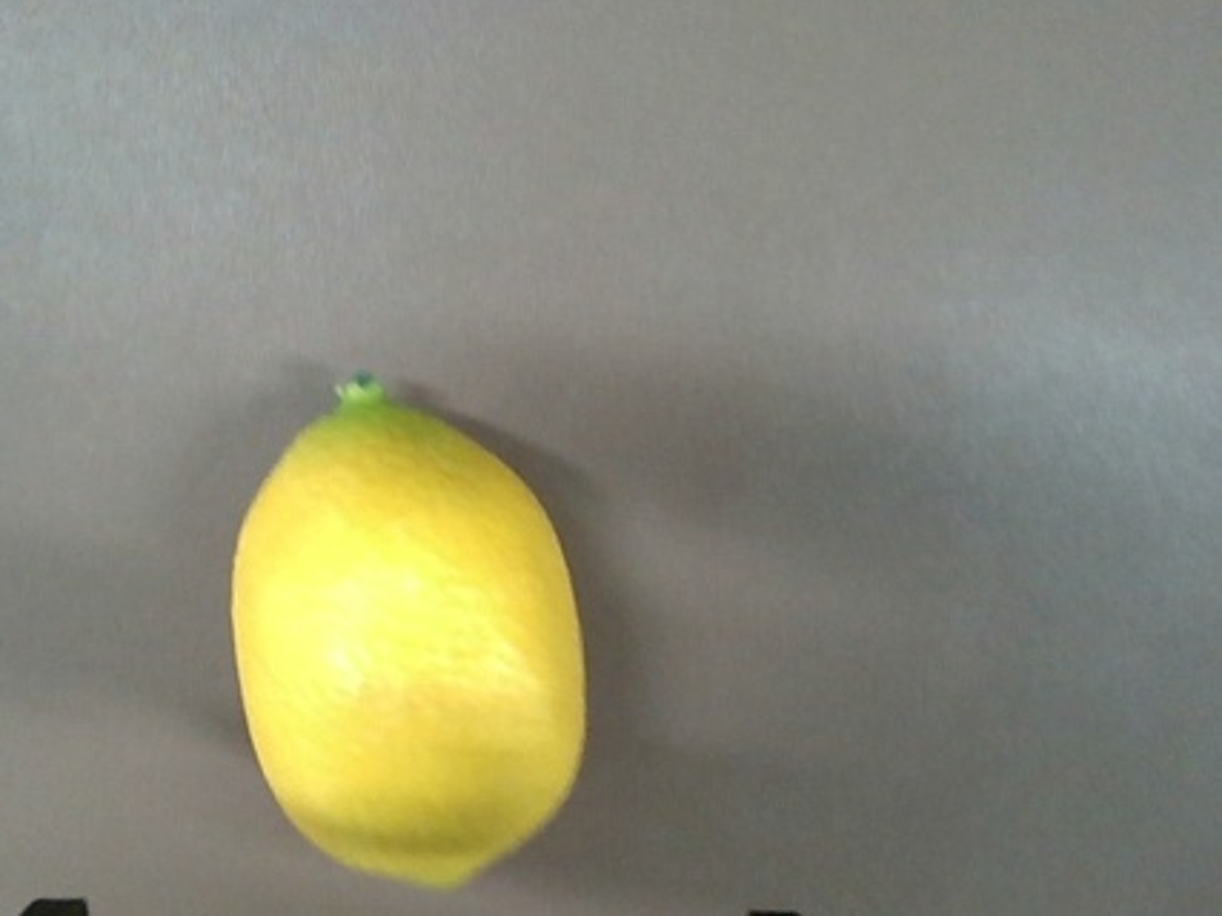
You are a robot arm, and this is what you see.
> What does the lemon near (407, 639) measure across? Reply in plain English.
A gripper closing on the lemon near (407, 639) needs an opening of about 0.059 m.
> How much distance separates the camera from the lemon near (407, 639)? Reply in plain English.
The lemon near (407, 639) appears at a camera distance of 0.176 m.
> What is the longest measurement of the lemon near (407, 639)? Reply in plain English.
At its longest, the lemon near (407, 639) measures roughly 0.085 m.
